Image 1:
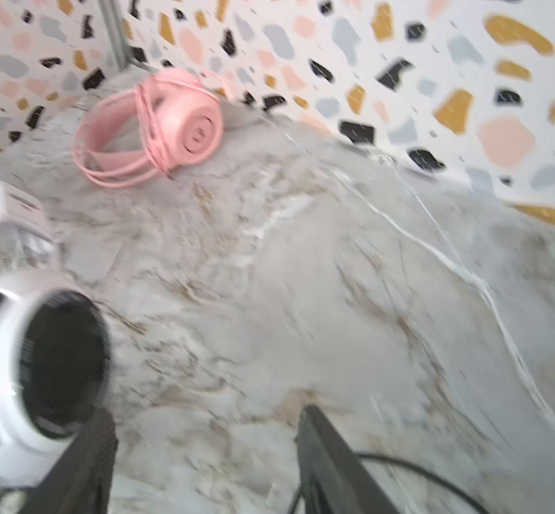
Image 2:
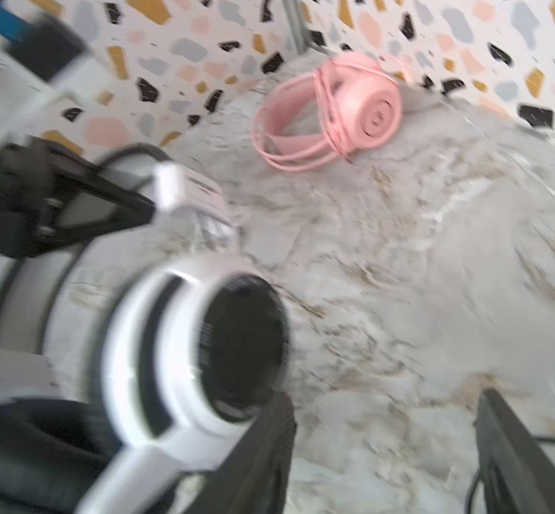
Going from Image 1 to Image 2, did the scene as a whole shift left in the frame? No.
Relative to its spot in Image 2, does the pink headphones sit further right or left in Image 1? Left.
